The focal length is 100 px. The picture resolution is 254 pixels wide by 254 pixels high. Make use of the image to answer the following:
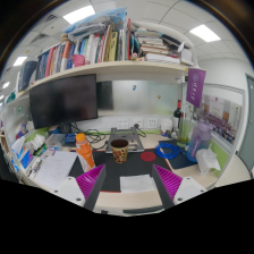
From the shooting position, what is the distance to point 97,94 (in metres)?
0.698

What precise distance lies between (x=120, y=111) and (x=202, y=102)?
58.2cm

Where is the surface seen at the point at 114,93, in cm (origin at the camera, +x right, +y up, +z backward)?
(-9.3, 24.3, -70.2)

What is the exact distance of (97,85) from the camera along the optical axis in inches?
26.36

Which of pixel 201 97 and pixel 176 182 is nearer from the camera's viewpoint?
pixel 176 182

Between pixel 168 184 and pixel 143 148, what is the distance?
0.497 metres

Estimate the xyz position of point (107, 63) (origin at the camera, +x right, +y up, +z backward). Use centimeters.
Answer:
(-9.9, 30.0, -40.1)

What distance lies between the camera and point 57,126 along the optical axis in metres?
0.683

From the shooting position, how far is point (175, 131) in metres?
0.622

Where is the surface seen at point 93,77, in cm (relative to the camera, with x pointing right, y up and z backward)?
(-22.5, 32.2, -57.1)

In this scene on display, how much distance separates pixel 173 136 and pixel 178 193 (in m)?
0.632

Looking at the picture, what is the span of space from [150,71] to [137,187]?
64.1 cm

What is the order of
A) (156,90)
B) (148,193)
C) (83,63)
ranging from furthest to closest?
1. (156,90)
2. (83,63)
3. (148,193)

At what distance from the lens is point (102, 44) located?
0.407 m

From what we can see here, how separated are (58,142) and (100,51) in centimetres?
63.1

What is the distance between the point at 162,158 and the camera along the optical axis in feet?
1.647

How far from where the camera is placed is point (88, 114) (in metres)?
0.654

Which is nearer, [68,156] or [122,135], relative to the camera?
[68,156]

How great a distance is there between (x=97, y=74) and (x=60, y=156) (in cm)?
59.8

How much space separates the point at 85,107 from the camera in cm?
62.9

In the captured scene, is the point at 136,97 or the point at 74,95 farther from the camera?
the point at 136,97

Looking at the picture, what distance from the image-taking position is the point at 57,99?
528 mm

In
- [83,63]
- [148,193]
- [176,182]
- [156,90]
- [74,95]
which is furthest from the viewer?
[156,90]
